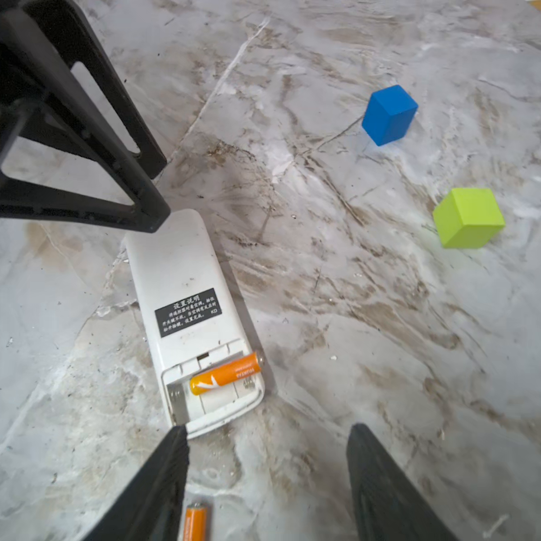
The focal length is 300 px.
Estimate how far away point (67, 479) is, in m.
0.16
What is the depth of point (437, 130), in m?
0.29
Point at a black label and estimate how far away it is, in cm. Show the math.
Location: (199, 307)
Edges: (158, 324), (217, 300)
Apparent span = √((217 − 158)² + (324 − 300)²) = 64 px
Physical span ≈ 3.7 cm
Depth = focal length × physical span / apparent span = 300 × 3.7 / 64 = 17.3 cm
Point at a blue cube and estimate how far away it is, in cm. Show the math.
Location: (391, 109)
Edges: (368, 105), (409, 125)
Apparent span = √((409 − 368)² + (125 − 105)²) = 46 px
Physical span ≈ 3.9 cm
Depth = focal length × physical span / apparent span = 300 × 3.9 / 46 = 25.4 cm
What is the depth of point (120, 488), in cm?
15.9
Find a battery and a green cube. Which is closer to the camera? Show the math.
Battery: pixel (244, 367), depth ≈ 16.5 cm
Green cube: pixel (469, 218), depth ≈ 20.6 cm
Compare the depths: 16.5 < 20.6
Closer: battery
